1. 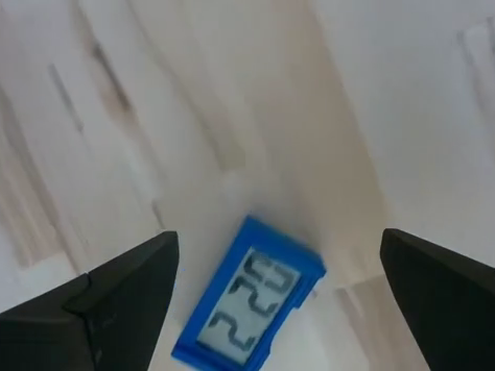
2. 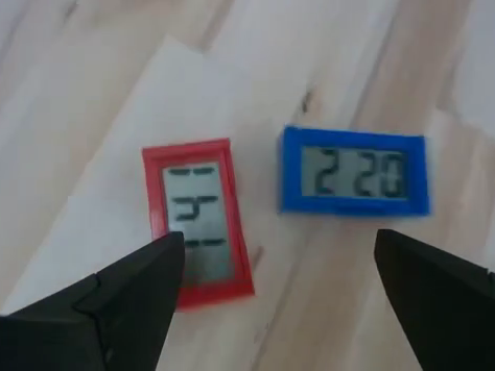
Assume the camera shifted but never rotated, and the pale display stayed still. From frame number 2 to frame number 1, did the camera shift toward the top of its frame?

yes

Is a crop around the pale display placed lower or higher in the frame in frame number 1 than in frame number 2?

lower

